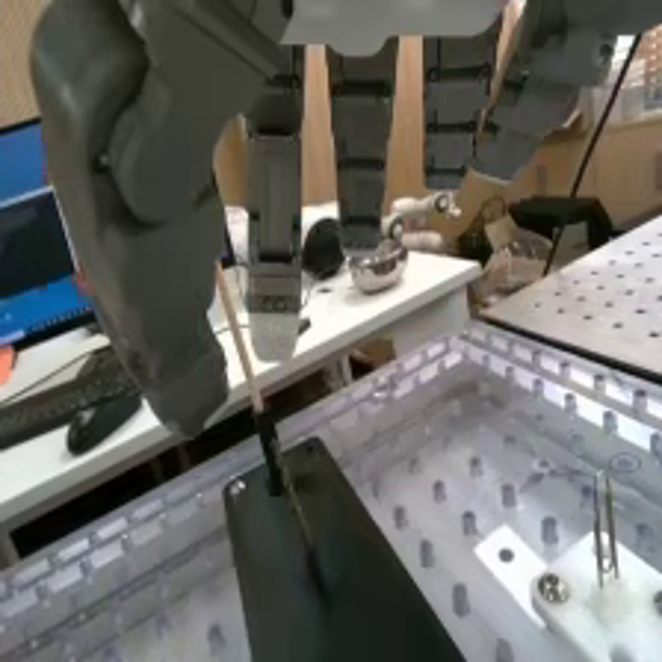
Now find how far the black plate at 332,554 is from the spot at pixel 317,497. Approx. 0.039 m
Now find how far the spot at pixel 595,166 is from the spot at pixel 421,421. Approx. 2.731 m
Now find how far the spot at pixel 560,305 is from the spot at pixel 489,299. Approx. 1.807 m
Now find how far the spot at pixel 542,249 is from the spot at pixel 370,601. Approx. 2.378 m
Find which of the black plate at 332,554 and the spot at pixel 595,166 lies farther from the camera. The spot at pixel 595,166
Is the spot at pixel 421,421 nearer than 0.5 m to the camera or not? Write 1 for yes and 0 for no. 1
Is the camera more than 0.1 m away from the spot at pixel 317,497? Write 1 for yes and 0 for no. 1
